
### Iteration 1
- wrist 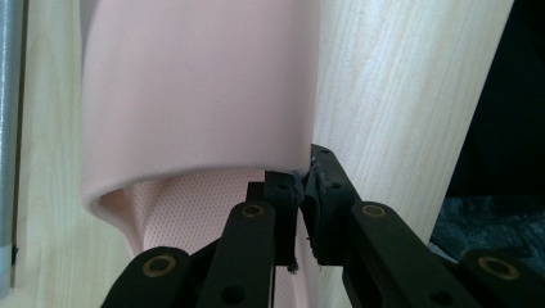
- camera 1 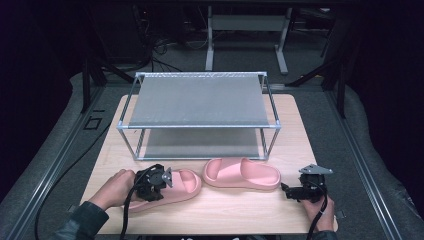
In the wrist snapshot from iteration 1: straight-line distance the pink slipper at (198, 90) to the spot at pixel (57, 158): 13.2 centimeters

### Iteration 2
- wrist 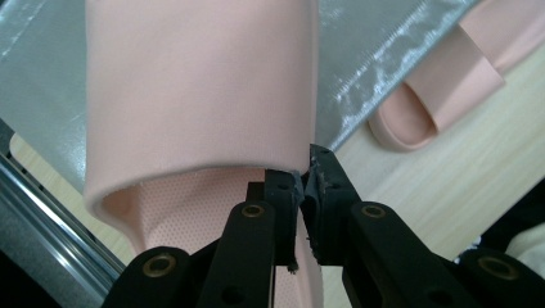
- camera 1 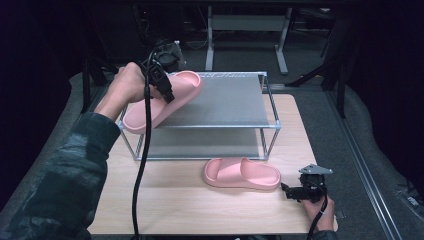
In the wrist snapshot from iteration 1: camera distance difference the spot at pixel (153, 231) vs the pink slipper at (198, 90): 7.2 centimeters
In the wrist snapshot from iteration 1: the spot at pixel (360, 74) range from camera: 14.7 centimeters
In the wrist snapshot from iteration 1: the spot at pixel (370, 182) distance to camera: 15.8 centimeters
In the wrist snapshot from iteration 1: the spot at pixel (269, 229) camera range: 6.8 centimeters
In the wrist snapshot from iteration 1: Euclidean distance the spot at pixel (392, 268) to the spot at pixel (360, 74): 11.5 centimeters
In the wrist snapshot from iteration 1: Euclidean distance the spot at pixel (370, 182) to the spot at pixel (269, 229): 10.5 centimeters
